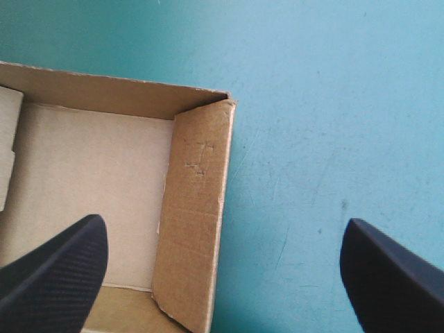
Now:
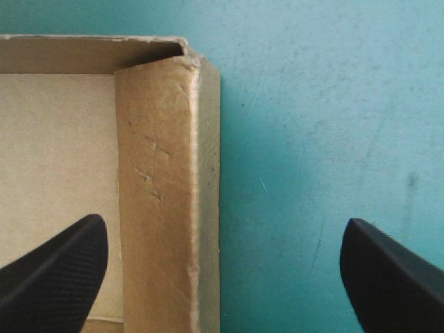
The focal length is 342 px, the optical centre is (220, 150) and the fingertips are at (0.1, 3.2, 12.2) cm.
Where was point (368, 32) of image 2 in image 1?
[320, 113]
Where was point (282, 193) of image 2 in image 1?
[264, 205]
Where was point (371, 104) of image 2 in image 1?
[321, 155]
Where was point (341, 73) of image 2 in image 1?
[304, 135]
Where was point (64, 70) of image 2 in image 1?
[137, 113]
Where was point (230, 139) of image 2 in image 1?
[234, 167]
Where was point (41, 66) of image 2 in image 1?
[123, 108]
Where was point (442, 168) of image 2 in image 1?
[362, 197]
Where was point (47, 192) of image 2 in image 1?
[108, 190]
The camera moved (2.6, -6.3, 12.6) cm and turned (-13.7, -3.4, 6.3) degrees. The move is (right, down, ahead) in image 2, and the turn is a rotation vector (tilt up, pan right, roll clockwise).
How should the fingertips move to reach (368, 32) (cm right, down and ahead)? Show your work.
Match in image 1: (320, 113)
Lens distortion: small
Without the rotation = (320, 113) rotated by (13.7, 3.4, -6.3) degrees = (340, 12)
Parallax in x = 340 - 368 = -28 px
Pixels from centre = 340 - 220 = 120 px
Depth = (focal length * move right - pixels from centre * move ahead) / parallax = (342 * 2.6 - 120 * 12.6) / (-28) = (889.2 - 1512) / (-28) = -622.8 / (-28) = 22.2 cm
Right of the camera = (x - centre x) * depth / focal length = (368 - 220) * 22.2 / 342 = 9.6 cm
Down from the camera = (y - centre y) * depth / focal length = (32 - 150) * 22.2 / 342 = -7.7 cm
From the fingertips = (right, down, depth) - fingertips = (9.6, -7.7, 22.2) - (0.1, 3.2, 12.2) = (9.5, -10.9, 10.0) cm
Between the fingers? no
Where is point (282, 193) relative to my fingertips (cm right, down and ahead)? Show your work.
Match in image 1: (264, 205)
Lens distortion: small
Without the rotation = (264, 205) rotated by (13.7, 3.4, -6.3) degrees = (286, 117)
Parallax in y = 117 - 193 = -76 px
Pixels from centre = 117 - 150 = -33 px
Depth = (focal length * move down - pixels from centre * move ahead) / parallax = (342 * (-6.3) - (-33) * 12.6) / (-76) = (-2154.6 - (-415.8)) / (-76) = -1738.8 / (-76) = 22.9 cm
Right of the camera = (x - centre x) * depth / focal length = (282 - 220) * 22.9 / 342 = 4.2 cm
Down from the camera = (y - centre y) * depth / focal length = (193 - 150) * 22.9 / 342 = 2.9 cm
From the fingertips = (right, down, depth) - fingertips = (4.2, 2.9, 22.9) - (0.1, 3.2, 12.2) = (4.1, -0.3, 10.7) cm
Between the fingers? no
